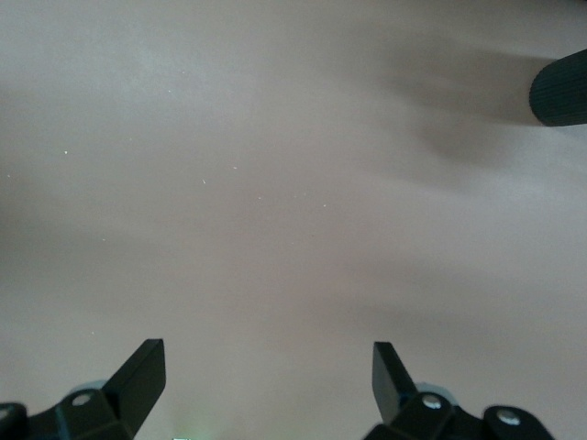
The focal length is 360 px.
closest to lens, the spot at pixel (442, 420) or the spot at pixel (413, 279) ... the spot at pixel (442, 420)
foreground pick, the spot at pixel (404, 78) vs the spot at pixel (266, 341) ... the spot at pixel (404, 78)
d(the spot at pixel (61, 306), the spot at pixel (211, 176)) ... 34.9 centimeters
